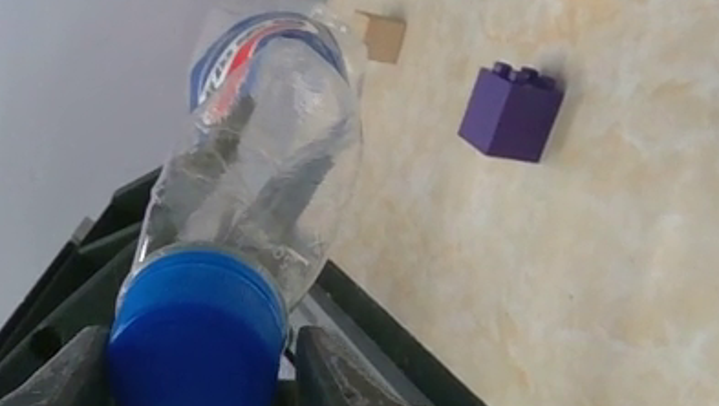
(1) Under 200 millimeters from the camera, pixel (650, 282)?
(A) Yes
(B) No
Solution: (B)
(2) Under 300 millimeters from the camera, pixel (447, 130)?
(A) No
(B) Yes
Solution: (A)
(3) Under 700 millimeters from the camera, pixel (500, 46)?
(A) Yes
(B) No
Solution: (A)
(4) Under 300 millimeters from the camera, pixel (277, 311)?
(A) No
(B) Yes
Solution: (B)
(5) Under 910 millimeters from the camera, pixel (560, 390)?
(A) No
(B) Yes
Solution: (B)
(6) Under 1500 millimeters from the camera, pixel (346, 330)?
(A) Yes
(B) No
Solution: (A)
